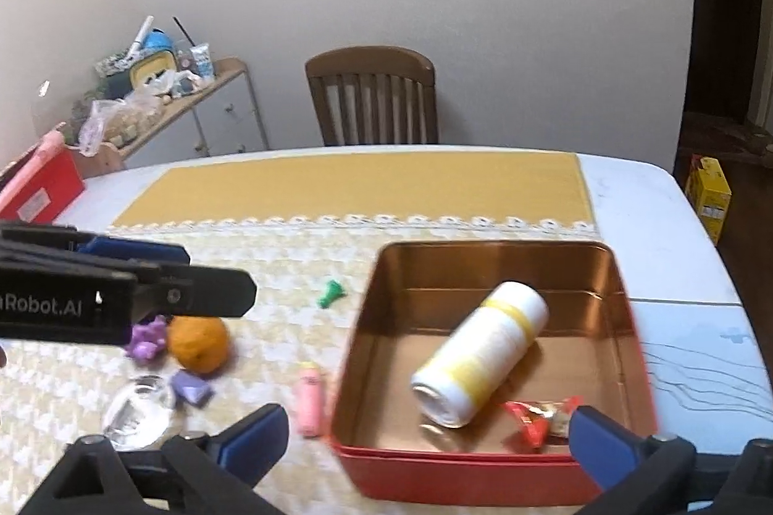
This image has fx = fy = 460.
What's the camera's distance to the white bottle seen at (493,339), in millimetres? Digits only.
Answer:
295
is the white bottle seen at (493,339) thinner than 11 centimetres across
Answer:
Yes
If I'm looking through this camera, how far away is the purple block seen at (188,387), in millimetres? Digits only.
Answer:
332
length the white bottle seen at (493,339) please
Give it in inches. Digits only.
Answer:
4.5
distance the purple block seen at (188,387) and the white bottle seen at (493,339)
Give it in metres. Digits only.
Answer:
0.245
